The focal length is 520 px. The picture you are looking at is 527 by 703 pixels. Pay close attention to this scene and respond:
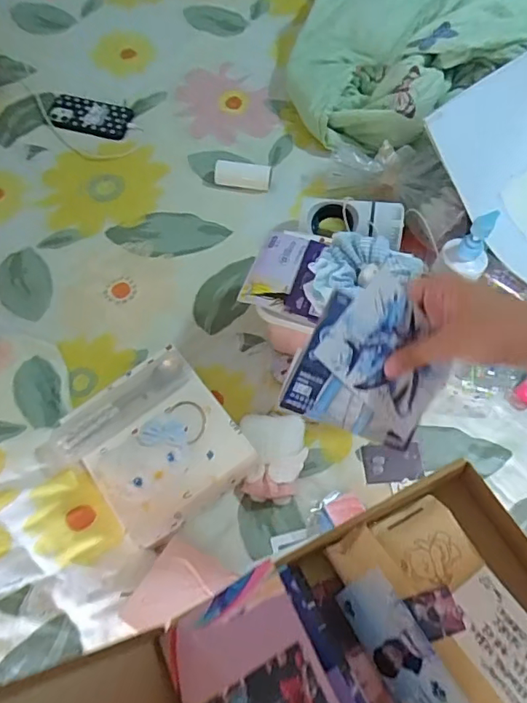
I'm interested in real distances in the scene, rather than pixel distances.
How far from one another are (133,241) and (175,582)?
57.7 centimetres

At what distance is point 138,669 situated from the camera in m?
0.348

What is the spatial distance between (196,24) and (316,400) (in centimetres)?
107.9

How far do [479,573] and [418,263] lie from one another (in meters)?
0.423

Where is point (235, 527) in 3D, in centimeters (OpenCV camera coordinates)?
(-3.9, 24.4, 72.4)

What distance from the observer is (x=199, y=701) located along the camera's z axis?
32.6 centimetres

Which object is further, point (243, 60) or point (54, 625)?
point (243, 60)

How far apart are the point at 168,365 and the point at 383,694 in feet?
1.492

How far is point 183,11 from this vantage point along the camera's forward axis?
1.155 m

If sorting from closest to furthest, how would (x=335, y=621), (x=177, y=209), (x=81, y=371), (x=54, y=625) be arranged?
(x=335, y=621), (x=54, y=625), (x=81, y=371), (x=177, y=209)

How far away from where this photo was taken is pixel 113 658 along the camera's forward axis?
1.116 ft

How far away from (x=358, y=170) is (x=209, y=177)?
0.279 m

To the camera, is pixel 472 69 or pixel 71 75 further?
pixel 71 75

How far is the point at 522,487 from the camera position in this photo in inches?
29.08

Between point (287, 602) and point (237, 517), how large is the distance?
16.51 inches

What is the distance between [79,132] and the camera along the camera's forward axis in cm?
104.4

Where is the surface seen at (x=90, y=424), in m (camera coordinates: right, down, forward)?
(-0.230, 0.097, 0.697)

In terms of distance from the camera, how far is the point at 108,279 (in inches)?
34.52

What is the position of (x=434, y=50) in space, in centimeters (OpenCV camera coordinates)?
(29.4, -51.6, 89.7)

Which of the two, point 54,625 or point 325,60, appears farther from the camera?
point 325,60

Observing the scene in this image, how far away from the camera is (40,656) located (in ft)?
1.941

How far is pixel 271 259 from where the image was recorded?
2.337 ft

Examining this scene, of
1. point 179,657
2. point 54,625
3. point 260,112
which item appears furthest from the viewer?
point 260,112
